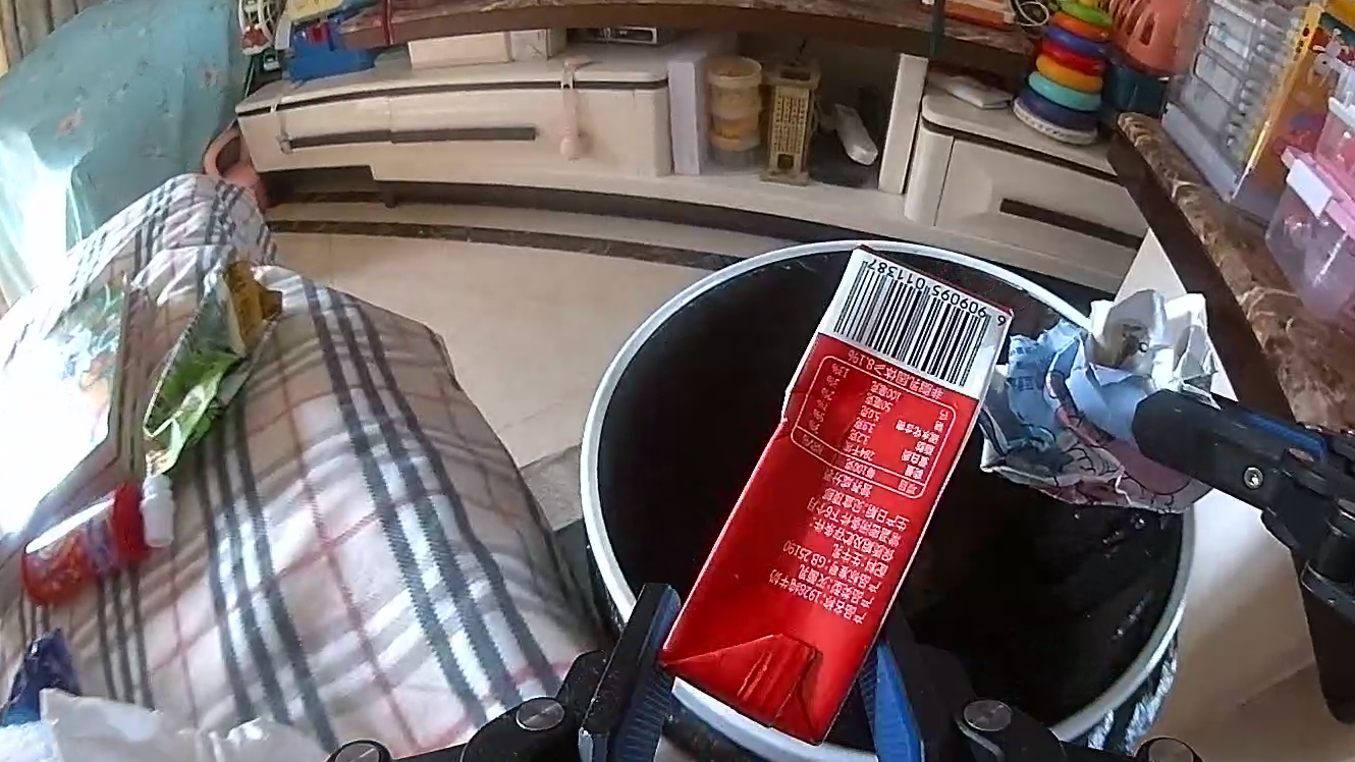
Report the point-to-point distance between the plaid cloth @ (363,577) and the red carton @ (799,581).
5.9 in
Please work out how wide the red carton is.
1.1 in
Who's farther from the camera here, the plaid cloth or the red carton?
The plaid cloth
